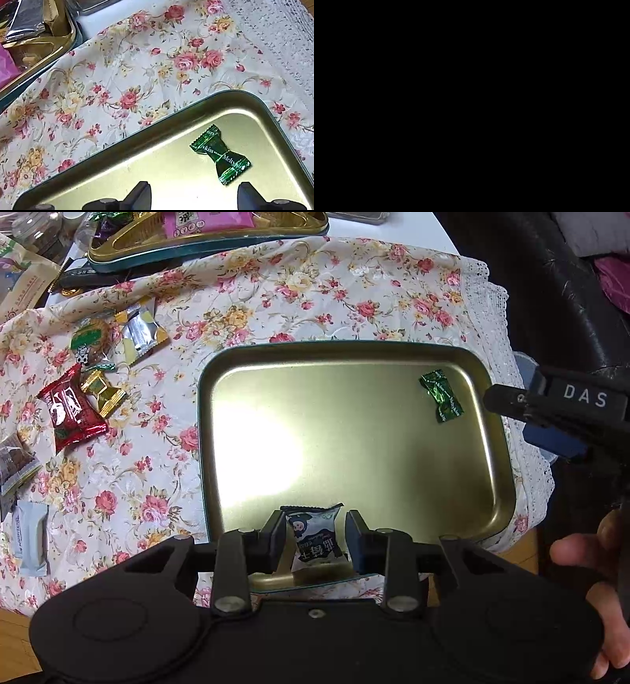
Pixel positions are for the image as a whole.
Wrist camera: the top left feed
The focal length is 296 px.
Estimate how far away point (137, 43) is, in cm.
37.1
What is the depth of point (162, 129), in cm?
30.3
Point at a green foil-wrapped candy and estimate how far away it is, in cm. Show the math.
Pixel: (221, 155)
Edges: (201, 133), (239, 176)
Apparent size = sqrt((239 - 201)^2 + (176 - 133)^2) = 57 px
Real size: about 5.8 cm
Depth = focal length * real size / apparent size = 296 * 5.8 / 57 = 30.1 cm
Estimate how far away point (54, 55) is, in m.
0.35
